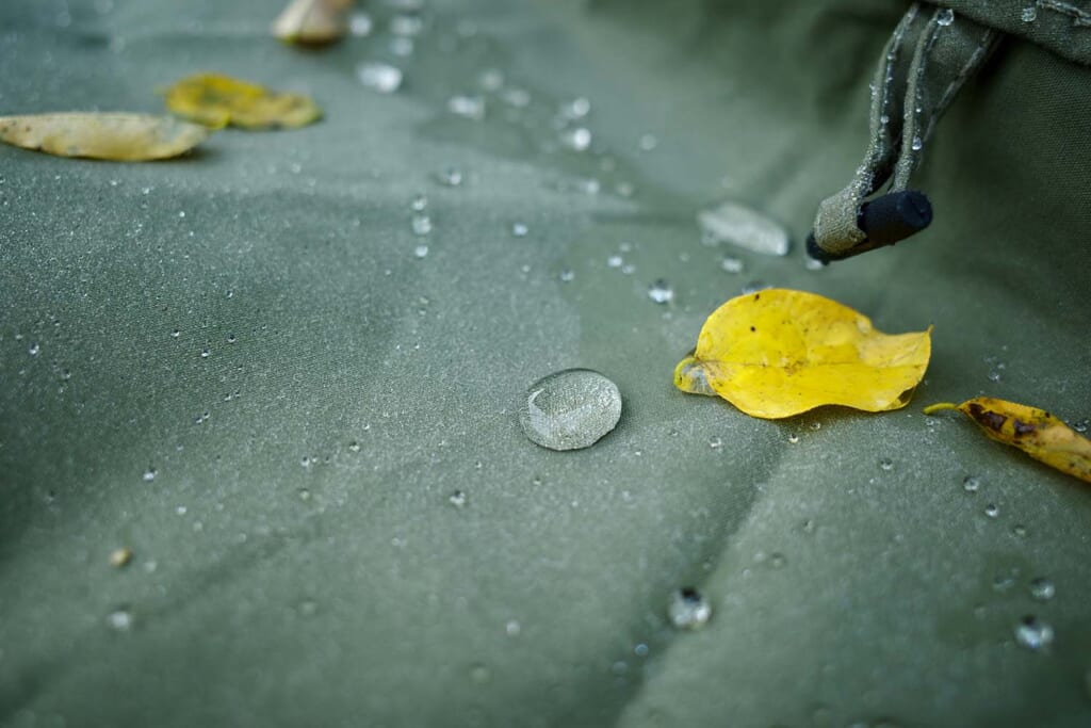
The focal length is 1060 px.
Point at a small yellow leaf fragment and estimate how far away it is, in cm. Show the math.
Position in the image: (801, 356)
Opposite edges: (679, 362), (927, 362)
Span in pixels = 927 - 679 = 248 px
True span ≈ 3.4 cm
Distance from the camera = focal length * true span / span in pixels = 1060 * 3.4 / 248 = 14.5 cm
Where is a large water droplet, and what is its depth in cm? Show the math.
Position in the image: (570, 409)
Opposite edges: (519, 422), (620, 397)
Span in pixels = sqrt((620 - 519)^2 + (422 - 397)^2) = 104 px
True span ≈ 1.4 cm
Distance from the camera = focal length * true span / span in pixels = 1060 * 1.4 / 104 = 14.3 cm
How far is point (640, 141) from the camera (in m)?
0.19
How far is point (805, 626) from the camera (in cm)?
12.0
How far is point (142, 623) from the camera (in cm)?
11.9
